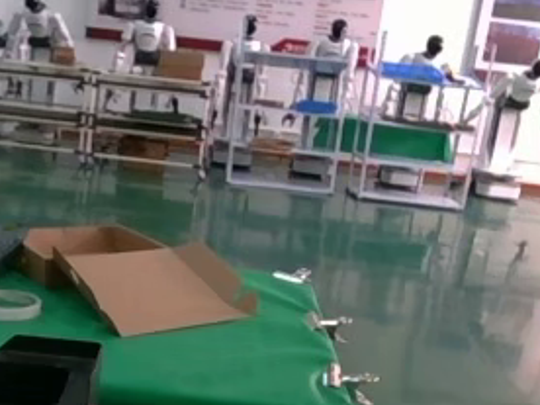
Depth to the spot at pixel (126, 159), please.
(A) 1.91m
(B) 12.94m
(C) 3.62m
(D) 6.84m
(D)
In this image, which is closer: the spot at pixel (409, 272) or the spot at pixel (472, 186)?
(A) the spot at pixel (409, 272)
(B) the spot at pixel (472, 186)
(A)
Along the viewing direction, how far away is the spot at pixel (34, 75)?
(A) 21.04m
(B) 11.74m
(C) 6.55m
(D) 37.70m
(C)
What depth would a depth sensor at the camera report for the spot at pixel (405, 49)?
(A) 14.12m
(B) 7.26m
(B)
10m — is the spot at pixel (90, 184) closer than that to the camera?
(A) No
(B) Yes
(B)
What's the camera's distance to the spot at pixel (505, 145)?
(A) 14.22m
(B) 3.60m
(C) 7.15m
(C)
